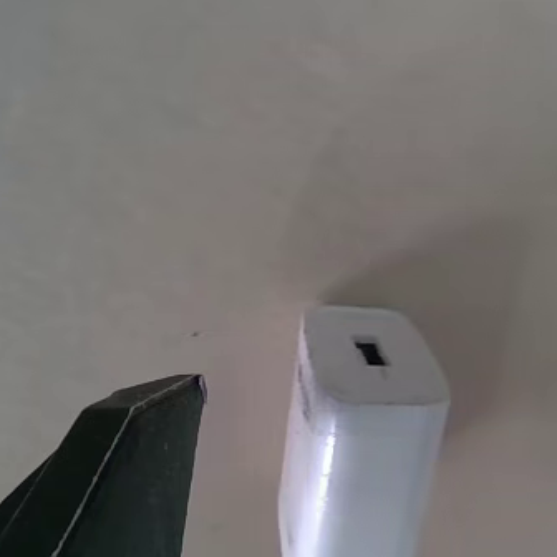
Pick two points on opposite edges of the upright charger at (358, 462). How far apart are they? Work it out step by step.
Real size ≈ 2.8 cm
Edge pixels: (283, 453), (433, 471)
Size in the image = √((433 - 283)² + (471 - 453)²) = 151 px
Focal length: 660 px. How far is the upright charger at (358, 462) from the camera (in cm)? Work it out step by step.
Depth = focal length × real size / size in the image = 660 × 2.8 / 151 = 12.2 cm
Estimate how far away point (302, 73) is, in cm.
12.0
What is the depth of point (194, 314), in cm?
13.5
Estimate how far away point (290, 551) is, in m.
0.13
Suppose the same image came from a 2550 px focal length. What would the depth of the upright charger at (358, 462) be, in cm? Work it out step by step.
Depth = focal length × real size / size in the image = 2550 × 2.8 / 151 = 47.3 cm
